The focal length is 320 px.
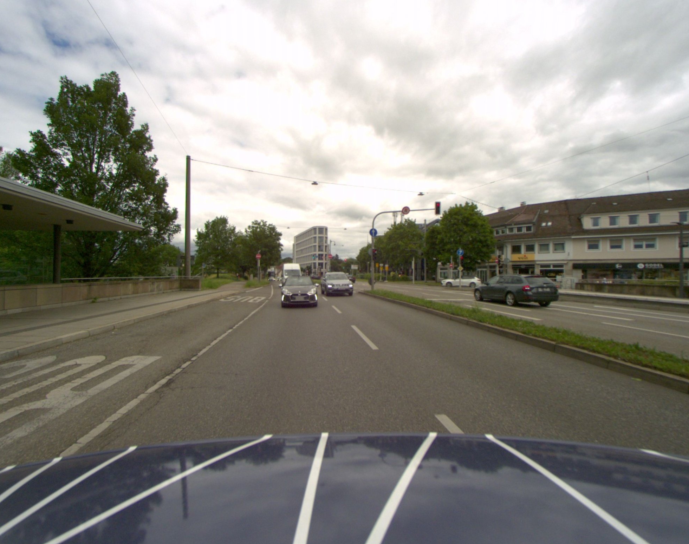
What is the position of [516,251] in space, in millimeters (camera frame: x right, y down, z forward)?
(26627, -3193, 51902)

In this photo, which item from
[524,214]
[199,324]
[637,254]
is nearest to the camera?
[199,324]

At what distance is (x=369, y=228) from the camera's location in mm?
23252

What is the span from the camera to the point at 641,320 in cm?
1274

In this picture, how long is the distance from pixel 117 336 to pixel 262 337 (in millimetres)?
3797

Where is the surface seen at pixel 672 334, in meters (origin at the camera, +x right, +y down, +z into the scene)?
(9.06, 1.75, 9.49)

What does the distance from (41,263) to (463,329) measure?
23541mm

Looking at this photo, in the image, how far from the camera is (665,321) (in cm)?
1236

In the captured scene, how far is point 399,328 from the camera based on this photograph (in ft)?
31.9

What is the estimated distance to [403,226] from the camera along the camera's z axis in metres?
70.5

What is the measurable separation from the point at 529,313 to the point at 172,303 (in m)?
16.2

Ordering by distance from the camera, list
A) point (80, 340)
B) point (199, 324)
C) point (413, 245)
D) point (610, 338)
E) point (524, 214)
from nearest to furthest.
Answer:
point (80, 340) < point (610, 338) < point (199, 324) < point (524, 214) < point (413, 245)

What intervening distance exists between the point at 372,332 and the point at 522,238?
4454 centimetres

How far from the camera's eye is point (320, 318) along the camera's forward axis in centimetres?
1185

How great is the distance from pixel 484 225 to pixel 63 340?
44.9m

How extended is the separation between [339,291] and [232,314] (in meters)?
10.1

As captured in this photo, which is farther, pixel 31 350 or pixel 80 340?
pixel 80 340

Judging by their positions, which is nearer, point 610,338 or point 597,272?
point 610,338

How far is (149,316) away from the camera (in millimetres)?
10559

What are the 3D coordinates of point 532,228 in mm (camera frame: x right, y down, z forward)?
(27994, -6489, 50005)

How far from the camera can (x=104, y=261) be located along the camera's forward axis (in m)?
18.5

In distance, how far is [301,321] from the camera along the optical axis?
438 inches

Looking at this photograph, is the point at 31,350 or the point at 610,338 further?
the point at 610,338
